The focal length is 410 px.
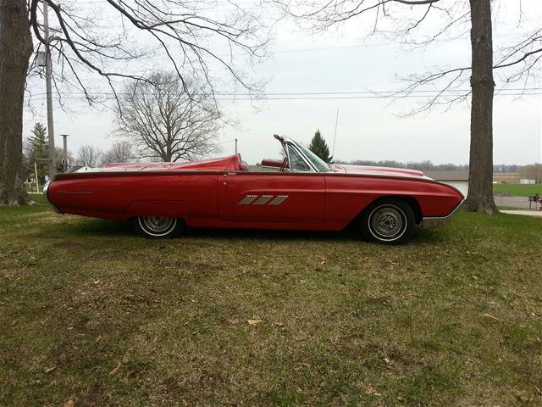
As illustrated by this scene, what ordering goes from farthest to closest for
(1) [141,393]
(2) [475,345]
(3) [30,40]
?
(3) [30,40], (2) [475,345], (1) [141,393]

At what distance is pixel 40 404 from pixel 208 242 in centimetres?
310

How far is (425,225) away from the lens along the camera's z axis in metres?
5.22

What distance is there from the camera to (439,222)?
5.21m

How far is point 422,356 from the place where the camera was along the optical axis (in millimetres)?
2762

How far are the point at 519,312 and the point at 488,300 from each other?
0.26 metres

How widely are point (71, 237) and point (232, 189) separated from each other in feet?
7.30

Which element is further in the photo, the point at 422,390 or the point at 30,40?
the point at 30,40

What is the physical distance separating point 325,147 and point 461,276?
41.6 metres

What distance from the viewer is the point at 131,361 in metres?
2.62

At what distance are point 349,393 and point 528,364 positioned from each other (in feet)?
4.19

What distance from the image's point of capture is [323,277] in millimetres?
4059

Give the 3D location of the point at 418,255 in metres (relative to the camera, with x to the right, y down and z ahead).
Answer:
(1.73, 0.61, 4.82)

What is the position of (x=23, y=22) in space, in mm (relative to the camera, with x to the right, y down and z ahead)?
(-5333, -3893, 8891)

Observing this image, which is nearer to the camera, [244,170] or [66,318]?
[66,318]

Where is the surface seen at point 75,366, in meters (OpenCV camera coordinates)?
(-1.21, 1.01, 2.56)

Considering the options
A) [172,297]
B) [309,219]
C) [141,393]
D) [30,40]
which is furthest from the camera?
[30,40]

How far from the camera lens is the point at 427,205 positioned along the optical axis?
16.9 ft

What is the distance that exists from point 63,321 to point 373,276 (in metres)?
2.78

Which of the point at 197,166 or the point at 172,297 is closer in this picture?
the point at 172,297

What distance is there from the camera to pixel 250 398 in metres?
2.35

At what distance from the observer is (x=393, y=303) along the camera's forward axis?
139 inches

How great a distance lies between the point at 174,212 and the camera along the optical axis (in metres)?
5.23
